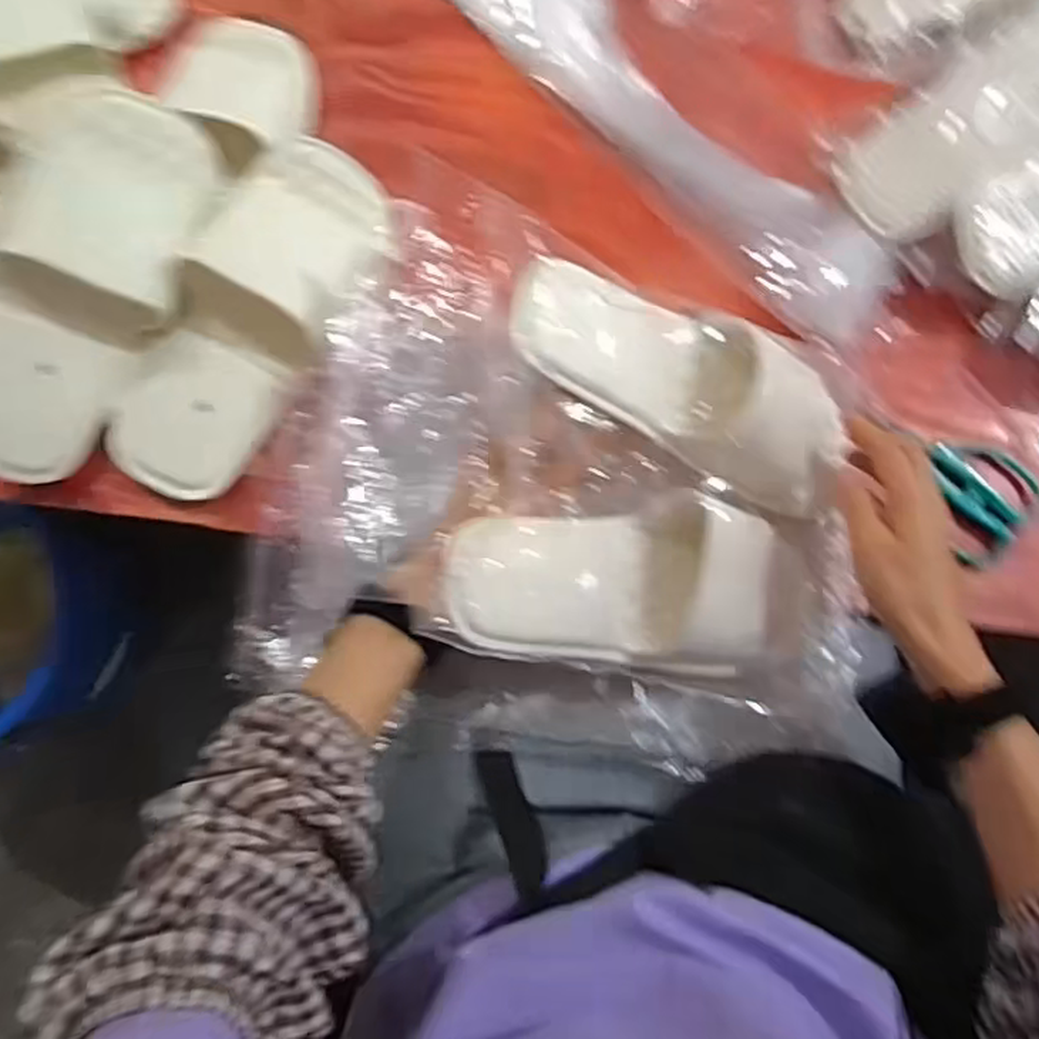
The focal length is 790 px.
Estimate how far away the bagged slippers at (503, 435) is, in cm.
50.7
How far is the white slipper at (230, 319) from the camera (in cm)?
56.3
